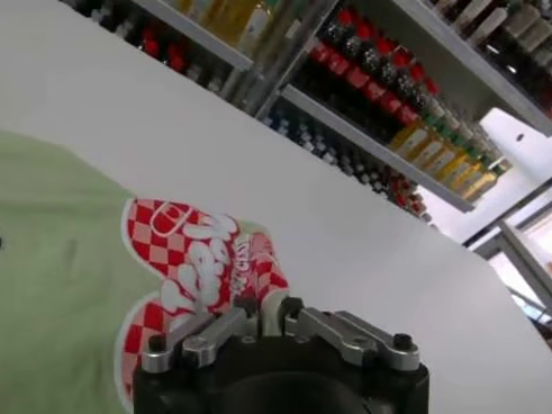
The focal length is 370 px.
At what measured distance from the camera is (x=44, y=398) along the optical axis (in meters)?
0.165

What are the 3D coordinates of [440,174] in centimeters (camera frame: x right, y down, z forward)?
(56.4, -11.0, 133.2)

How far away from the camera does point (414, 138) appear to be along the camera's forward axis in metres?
1.231

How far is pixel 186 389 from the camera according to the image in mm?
141

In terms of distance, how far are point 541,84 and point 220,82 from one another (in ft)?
3.246

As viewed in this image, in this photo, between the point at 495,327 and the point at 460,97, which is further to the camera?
the point at 460,97

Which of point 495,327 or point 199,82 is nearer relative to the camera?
point 495,327

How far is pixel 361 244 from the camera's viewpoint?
0.497 metres

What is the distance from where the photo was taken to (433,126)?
48.87 inches

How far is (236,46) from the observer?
99.5 cm

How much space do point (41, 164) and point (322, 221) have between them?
32.0 centimetres

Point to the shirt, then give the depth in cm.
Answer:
[9,304], 17.9 cm

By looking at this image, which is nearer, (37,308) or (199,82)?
(37,308)

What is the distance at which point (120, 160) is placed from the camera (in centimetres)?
31.7

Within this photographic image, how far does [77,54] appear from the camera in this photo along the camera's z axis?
0.385 meters

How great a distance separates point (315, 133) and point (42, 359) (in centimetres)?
122.8

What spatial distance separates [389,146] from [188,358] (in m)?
1.205

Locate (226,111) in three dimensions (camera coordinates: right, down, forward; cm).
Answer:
(-7.0, -13.2, 51.6)

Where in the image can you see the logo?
[206, 264]
